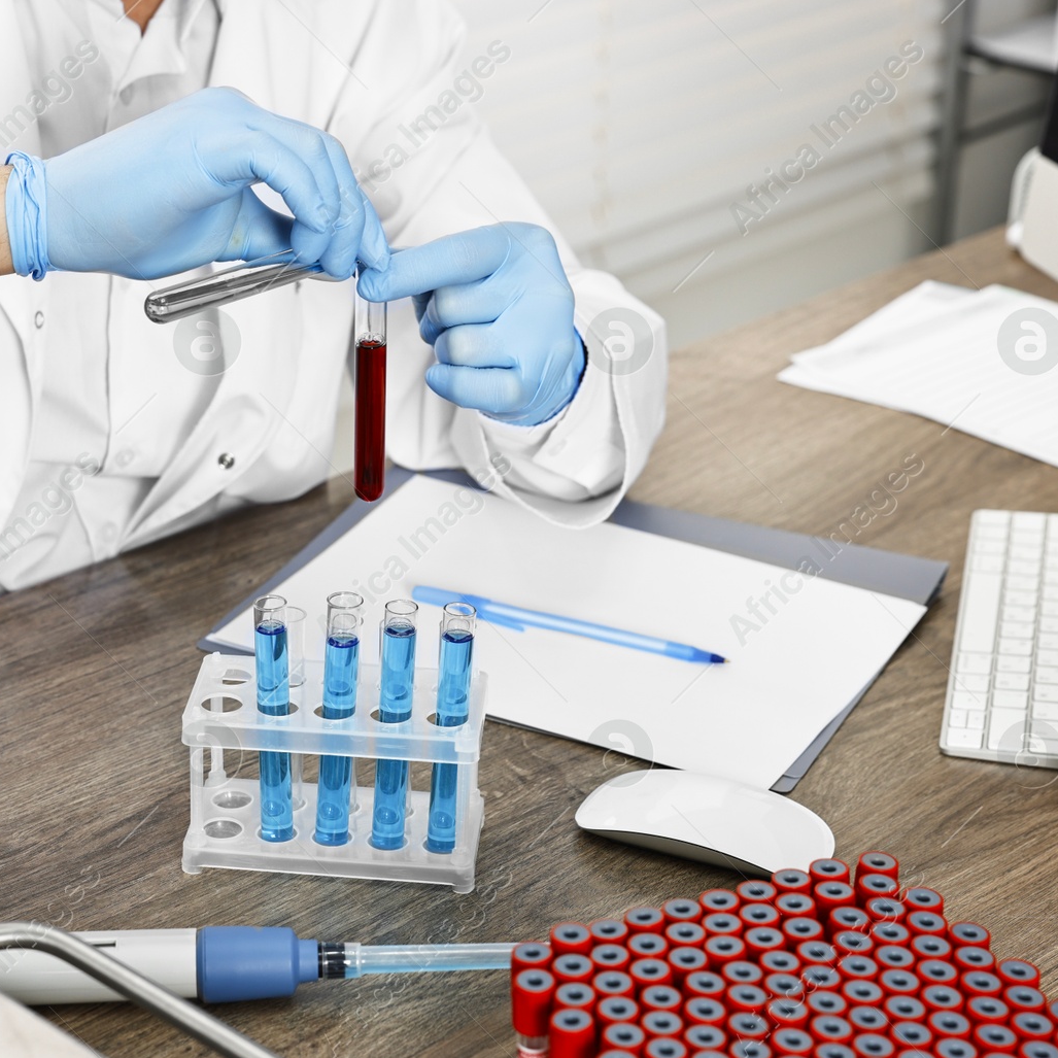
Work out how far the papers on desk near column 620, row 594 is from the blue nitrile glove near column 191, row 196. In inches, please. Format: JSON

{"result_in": 10.7}

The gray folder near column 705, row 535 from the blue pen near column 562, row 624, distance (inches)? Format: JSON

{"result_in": 4.6}

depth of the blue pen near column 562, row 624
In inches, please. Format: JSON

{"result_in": 38.7}

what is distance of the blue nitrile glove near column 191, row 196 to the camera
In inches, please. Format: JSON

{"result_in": 35.7}

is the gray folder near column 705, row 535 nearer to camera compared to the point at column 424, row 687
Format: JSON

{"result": false}

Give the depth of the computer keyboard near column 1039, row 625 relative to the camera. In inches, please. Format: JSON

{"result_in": 38.6}

